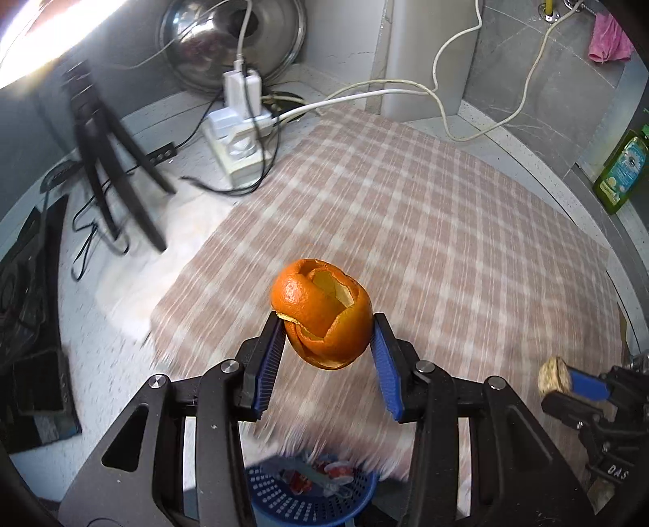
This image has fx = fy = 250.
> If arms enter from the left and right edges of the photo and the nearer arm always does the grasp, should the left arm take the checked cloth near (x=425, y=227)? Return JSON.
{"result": "no"}
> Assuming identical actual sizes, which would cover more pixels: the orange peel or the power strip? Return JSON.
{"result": "the orange peel"}
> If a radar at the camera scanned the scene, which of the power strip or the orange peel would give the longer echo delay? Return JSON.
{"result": "the power strip"}
